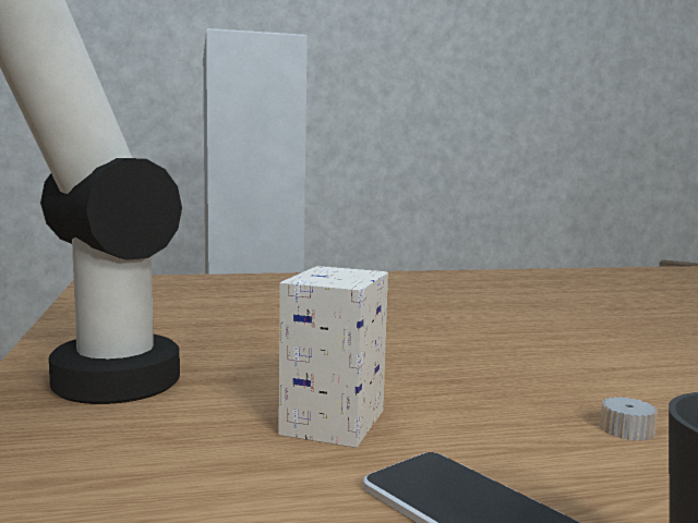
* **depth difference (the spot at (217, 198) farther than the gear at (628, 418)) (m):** 1.169
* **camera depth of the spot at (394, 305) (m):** 0.993
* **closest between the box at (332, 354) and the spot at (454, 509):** spot at (454, 509)
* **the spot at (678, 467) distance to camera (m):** 0.297
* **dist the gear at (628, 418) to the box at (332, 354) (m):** 0.247
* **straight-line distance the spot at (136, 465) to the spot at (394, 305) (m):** 0.565
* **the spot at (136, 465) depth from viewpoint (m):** 0.478
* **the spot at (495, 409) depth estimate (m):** 0.601
